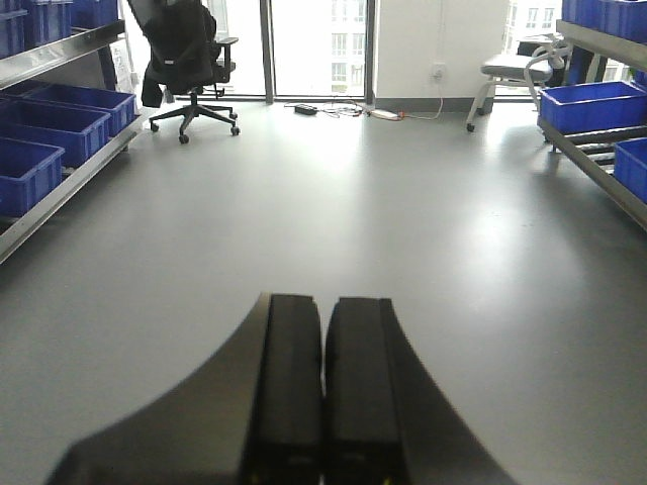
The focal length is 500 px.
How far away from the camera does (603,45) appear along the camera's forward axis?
86.53 inches

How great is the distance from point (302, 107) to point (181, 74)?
3.320 ft

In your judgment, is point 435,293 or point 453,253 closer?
point 435,293

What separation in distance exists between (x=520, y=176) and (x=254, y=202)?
1.426 metres

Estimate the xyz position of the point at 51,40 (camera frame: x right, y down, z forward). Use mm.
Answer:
(-1158, -807, 2246)

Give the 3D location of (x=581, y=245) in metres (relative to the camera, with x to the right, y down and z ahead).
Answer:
(1.104, 0.096, 2.044)

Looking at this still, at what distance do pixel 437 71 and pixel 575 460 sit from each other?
3.072m

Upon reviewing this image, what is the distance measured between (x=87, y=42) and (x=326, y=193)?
147.5 cm

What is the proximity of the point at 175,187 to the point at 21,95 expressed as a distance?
0.976 metres

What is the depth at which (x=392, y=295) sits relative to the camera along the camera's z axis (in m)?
1.765

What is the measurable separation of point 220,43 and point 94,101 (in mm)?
935

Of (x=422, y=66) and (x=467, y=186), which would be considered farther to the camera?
(x=422, y=66)

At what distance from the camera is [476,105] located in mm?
3376

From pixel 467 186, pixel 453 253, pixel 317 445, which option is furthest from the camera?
pixel 467 186

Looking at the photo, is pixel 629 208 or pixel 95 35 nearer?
pixel 629 208

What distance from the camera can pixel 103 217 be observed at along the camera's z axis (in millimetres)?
2385

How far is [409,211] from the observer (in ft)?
7.732

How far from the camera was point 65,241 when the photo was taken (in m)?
2.177

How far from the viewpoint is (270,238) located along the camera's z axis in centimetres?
215.7

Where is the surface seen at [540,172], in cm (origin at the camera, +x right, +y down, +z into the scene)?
(125.3, -26.8, 273.6)

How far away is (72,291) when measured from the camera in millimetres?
1846

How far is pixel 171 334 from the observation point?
161.0 cm

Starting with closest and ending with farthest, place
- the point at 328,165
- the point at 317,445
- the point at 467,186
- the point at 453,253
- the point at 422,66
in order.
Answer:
the point at 317,445 → the point at 453,253 → the point at 467,186 → the point at 328,165 → the point at 422,66
